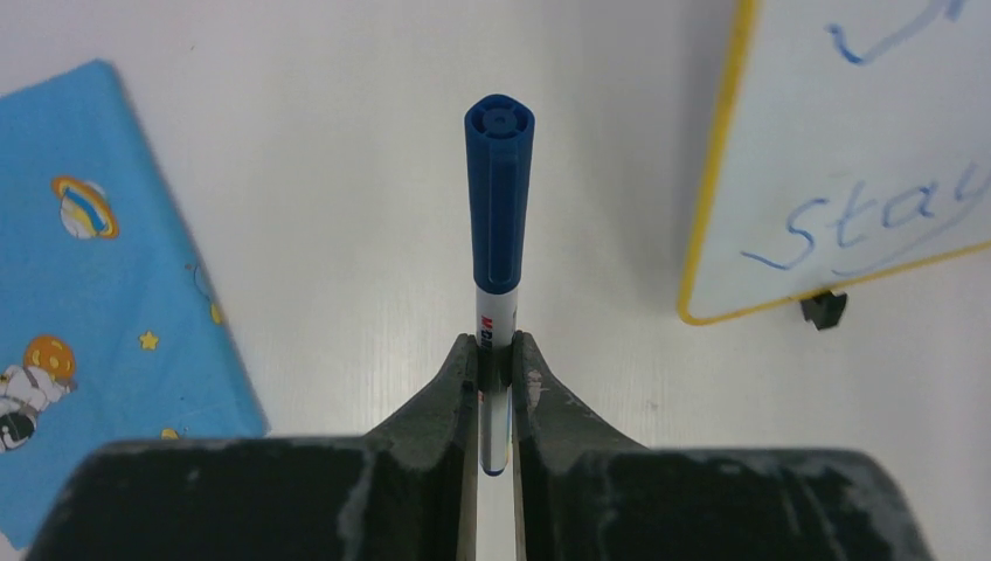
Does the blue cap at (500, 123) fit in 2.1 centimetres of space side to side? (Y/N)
Y
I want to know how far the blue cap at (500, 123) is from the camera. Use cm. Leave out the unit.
8.7
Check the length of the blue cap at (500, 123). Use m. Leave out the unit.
0.040
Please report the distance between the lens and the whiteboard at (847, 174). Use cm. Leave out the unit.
23.9
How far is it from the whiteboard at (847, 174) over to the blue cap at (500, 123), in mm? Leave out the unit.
226
